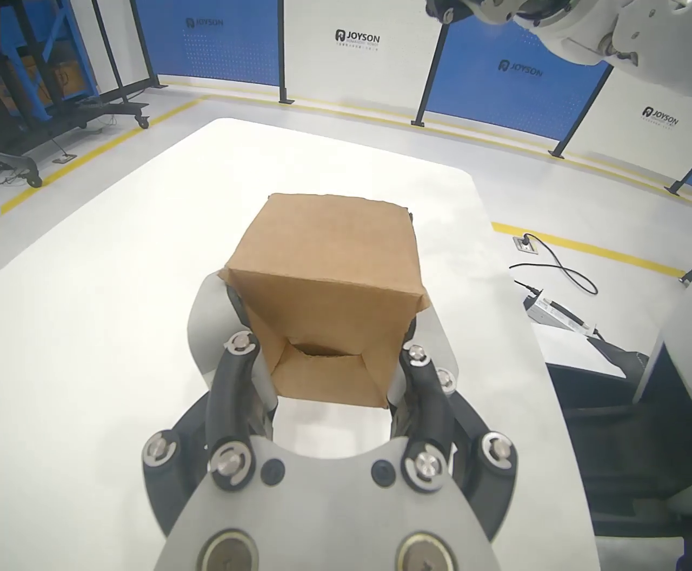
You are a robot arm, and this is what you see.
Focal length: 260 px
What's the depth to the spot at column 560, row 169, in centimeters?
Its depth is about 232.9 centimeters.
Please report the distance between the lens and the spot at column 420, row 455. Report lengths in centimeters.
6.0 centimeters or so.
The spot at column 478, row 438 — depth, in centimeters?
That's 7.2 centimeters.
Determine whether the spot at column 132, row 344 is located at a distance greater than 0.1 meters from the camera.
yes
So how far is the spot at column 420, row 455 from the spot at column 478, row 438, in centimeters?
Around 2.4 centimeters, point to point.
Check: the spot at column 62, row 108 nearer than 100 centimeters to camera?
no
